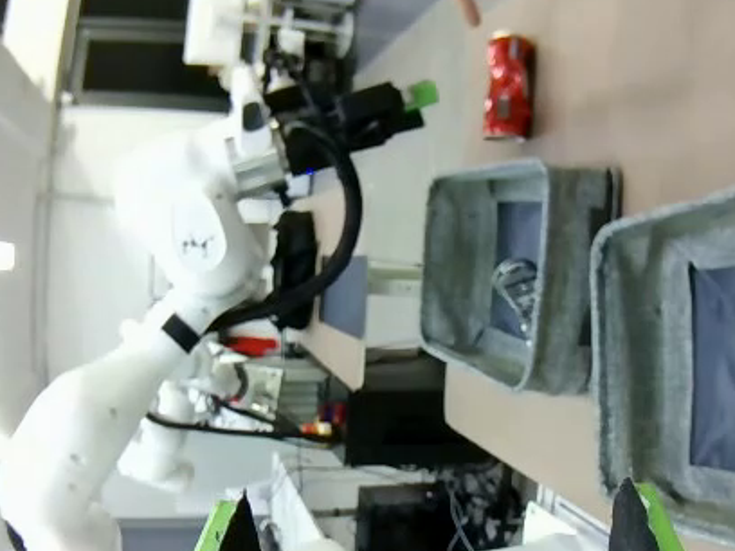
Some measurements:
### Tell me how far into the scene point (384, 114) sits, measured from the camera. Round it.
64 centimetres

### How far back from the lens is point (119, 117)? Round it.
552 centimetres

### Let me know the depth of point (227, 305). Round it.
73 centimetres

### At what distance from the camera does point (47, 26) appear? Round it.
465 centimetres

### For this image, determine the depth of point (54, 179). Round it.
550 centimetres

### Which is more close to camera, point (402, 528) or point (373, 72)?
point (402, 528)

